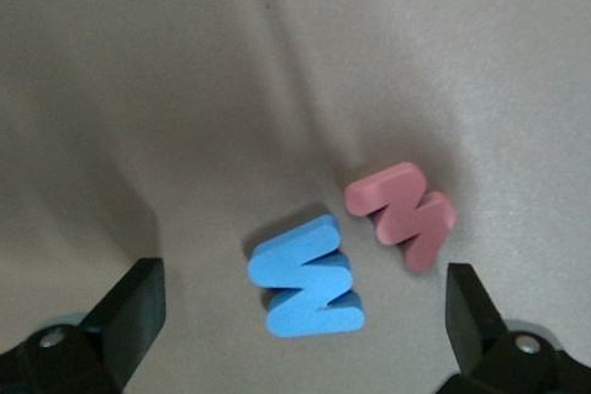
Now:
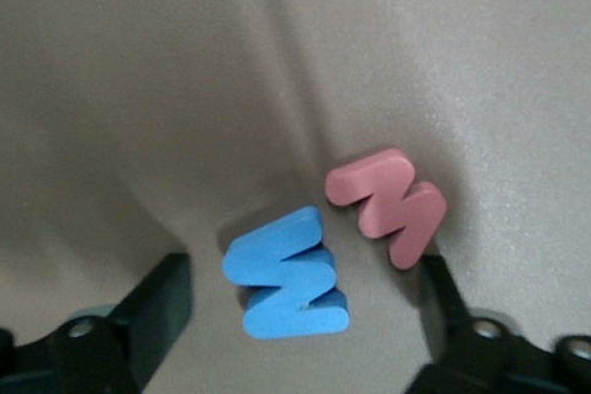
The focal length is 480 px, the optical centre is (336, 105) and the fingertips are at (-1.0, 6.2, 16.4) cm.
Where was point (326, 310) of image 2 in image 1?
[343, 310]
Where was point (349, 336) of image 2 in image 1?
[364, 334]
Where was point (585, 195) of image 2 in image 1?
[582, 205]
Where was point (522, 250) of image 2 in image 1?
[524, 255]
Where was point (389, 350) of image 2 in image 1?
[400, 347]
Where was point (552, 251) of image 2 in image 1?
[551, 256]
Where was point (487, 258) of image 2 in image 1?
[492, 262]
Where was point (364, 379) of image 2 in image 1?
[377, 375]
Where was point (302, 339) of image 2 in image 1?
[320, 337]
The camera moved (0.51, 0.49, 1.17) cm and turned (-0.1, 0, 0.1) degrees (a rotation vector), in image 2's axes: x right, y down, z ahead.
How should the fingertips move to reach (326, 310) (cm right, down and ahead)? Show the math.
Match in image 1: (343, 310)
Lens distortion: small
With the camera's turn undone = (343, 310) rotated by (0.1, 0, -0.1) degrees = (343, 309)
Shift in x = 343 − 326 = 17 px
Pixels from centre = 343 − 336 = 7 px
Depth = (focal length × move right − pixels from centre × move ahead) / shift = (480 × 0.51 − 7 × 1.17) / 17 = (244.8 − 8.19) / 17 = 236.61 / 17 = 13.9 cm
Right of the camera = (x − centre x) × depth / focal length = (326 − 336) × 13.9 / 480 = -0.3 cm
Down from the camera = (y − centre y) × depth / focal length = (310 − 105) × 13.9 / 480 = 5.9 cm
Offset = (right, down, depth) − fingertips = (-0.3, 5.9, 13.9) − (-1.0, 6.2, 16.4) = (0.7, -0.3, -2.5) cm
Between the fingers? yes
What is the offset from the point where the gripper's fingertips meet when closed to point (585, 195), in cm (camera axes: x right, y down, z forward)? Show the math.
Match in image 1: (582, 205)
Lens distortion: small
With the camera's turn undone = (582, 205) rotated by (0.1, 0, -0.1) degrees = (582, 204)
Shift in y = 204 − 195 = 9 px, too small to triangulate
Estimated depth ≈ 14.5 cm
Right of the camera = (x − centre x) × depth / focal length = (585 − 336) × 14.5 / 480 = 7.5 cm
Down from the camera = (y − centre y) × depth / focal length = (195 − 105) × 14.5 / 480 = 2.7 cm
Offset = (right, down, depth) − fingertips = (7.5, 2.7, 14.5) − (-1.0, 6.2, 16.4) = (8.5, -3.5, -1.9) cm
Between the fingers? no
